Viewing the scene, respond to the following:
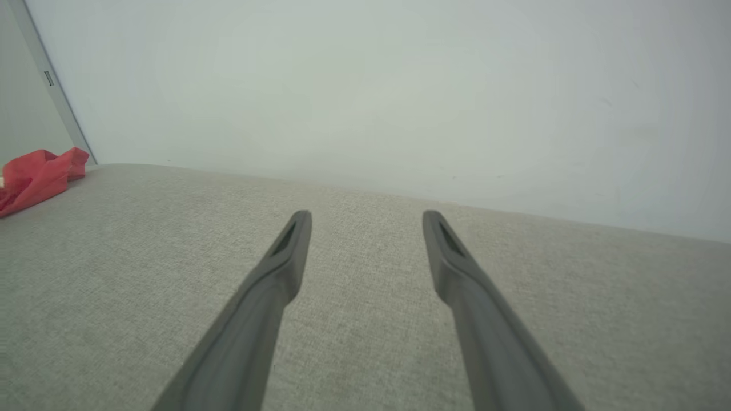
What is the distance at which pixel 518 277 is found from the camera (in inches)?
7.87

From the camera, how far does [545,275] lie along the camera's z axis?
201 mm

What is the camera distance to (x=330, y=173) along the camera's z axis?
0.550 metres

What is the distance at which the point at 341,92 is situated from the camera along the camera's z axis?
47.0 cm

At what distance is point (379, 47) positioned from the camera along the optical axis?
0.418 m

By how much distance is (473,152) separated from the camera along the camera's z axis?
1.442 feet

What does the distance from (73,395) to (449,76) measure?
477 mm

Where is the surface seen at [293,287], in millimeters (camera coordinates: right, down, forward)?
(-21, 26, 85)

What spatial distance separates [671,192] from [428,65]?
1.264 ft

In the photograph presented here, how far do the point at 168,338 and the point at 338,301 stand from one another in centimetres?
10.2

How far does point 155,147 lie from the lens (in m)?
0.705

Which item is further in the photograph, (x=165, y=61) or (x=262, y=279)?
(x=165, y=61)

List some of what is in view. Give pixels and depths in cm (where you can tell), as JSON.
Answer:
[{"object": "garment", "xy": [34, 177]}, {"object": "pale wall", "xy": [366, 85], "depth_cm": 45.1}]

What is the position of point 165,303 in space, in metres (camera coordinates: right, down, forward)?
(-0.133, 0.069, 0.183)

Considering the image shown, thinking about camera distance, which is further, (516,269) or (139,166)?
(139,166)

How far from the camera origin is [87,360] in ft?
0.485

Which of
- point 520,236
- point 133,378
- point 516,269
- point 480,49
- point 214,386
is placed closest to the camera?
point 214,386

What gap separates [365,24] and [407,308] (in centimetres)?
40.5
